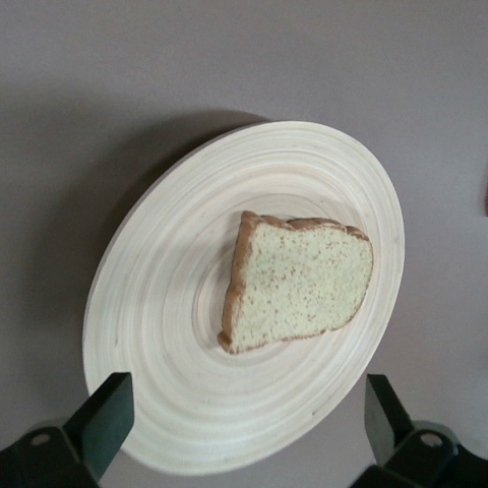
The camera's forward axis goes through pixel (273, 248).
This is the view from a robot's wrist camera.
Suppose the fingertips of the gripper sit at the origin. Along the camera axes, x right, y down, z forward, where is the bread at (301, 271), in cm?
(3.4, -4.2, 17.3)
